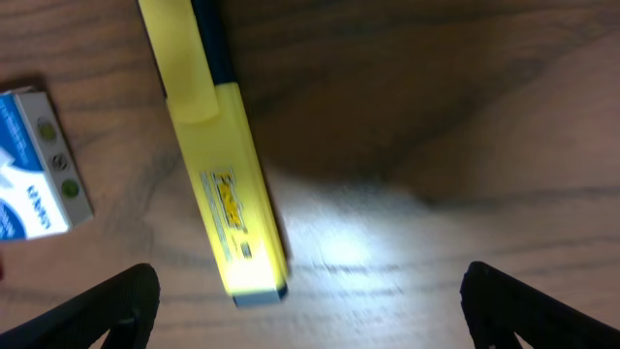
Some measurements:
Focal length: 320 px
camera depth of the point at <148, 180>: 0.125 m.
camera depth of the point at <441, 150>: 0.113 m.
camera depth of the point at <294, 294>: 0.133 m.
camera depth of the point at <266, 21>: 0.107 m.
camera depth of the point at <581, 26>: 0.100 m.
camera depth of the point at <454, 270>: 0.125 m.
